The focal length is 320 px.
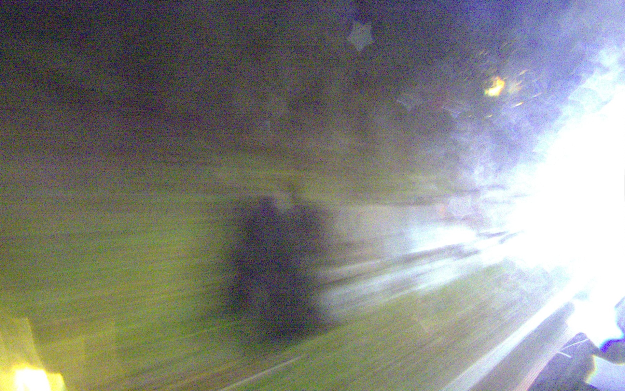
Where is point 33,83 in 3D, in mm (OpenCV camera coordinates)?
(-3600, -1354, 4226)

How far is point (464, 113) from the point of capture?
12.2 metres

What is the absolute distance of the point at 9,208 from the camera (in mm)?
3014

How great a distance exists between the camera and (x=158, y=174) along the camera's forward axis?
4490mm

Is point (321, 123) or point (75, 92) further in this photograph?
point (321, 123)

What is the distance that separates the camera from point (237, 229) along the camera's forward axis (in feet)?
14.4

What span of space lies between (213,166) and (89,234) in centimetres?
202

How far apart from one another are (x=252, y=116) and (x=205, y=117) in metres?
0.88

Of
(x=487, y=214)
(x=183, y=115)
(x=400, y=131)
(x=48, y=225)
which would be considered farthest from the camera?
(x=400, y=131)

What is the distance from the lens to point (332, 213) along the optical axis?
3148 millimetres

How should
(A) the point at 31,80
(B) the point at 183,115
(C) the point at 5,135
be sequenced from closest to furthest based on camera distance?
(C) the point at 5,135, (A) the point at 31,80, (B) the point at 183,115

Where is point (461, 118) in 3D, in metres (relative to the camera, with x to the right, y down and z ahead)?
(5.87, -2.70, 12.38)

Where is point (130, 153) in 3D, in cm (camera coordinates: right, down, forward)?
(-247, -51, 448)

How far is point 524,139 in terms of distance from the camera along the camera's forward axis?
15851mm

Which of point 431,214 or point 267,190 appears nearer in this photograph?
point 431,214

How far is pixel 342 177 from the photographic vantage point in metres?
6.58

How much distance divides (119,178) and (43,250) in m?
1.36

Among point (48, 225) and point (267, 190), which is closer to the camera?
point (48, 225)

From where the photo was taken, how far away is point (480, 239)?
16.6 feet

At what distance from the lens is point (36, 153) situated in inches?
144

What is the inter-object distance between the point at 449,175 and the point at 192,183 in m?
7.35

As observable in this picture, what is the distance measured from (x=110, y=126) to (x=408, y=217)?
4231 millimetres

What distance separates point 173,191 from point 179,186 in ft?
0.58
